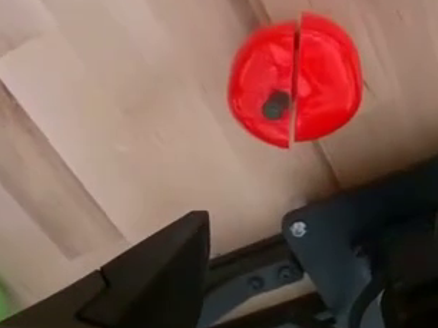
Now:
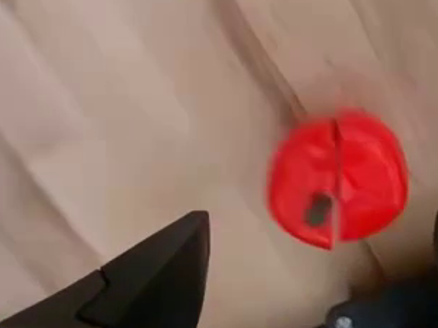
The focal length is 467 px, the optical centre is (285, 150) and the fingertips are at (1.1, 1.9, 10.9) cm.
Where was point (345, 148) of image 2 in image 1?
[304, 48]
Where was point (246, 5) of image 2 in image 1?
out of view
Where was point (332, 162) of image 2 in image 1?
[291, 62]
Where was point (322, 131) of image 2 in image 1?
[283, 31]
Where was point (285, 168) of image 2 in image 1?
[246, 67]
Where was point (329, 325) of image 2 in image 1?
[285, 229]
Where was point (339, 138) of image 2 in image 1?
[299, 39]
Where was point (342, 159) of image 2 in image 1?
[301, 59]
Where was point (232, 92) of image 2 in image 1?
out of view
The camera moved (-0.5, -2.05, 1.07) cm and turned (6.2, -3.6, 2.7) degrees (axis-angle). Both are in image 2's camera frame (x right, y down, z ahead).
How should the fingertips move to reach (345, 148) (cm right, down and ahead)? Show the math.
Match in image 1: (304, 48)
Lens distortion: small
Corrected for the turn = (304, 48) rotated by (-6.2, 3.6, -2.7) degrees = (329, 98)
Parallax in y = 98 - 148 = -50 px
Pixels from centre = 98 - 150 = -52 px
Depth = (focal length * move down - pixels from centre * move ahead) / parallax = (467 * (-2.05) - (-52) * 1.07) / (-50) = (-957.35 - (-55.64)) / (-50) = -901.71 / (-50) = 18.0 cm
Right of the camera = (x - centre x) * depth / focal length = (345 - 285) * 18.0 / 467 = 2.3 cm
Down from the camera = (y - centre y) * depth / focal length = (148 - 150) * 18.0 / 467 = -0.1 cm
Offset = (right, down, depth) - fingertips = (2.3, -0.1, 18.0) - (1.1, 1.9, 10.9) = (1.2, -2.0, 7.1) cm
Between the fingers? no
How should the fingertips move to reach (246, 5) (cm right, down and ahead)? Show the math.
Match in image 1: out of view, so can't triangulate
Estimated depth ~ 21.0 cm
Right of the camera = (x - centre x) * depth / focal length = (246 - 285) * 21.0 / 467 = -1.8 cm
Down from the camera = (y - centre y) * depth / focal length = (5 - 150) * 21.0 / 467 = -6.5 cm
Offset = (right, down, depth) - fingertips = (-1.8, -6.5, 21.0) - (1.1, 1.9, 10.9) = (-2.9, -8.4, 10.1) cm
Between the fingers? no
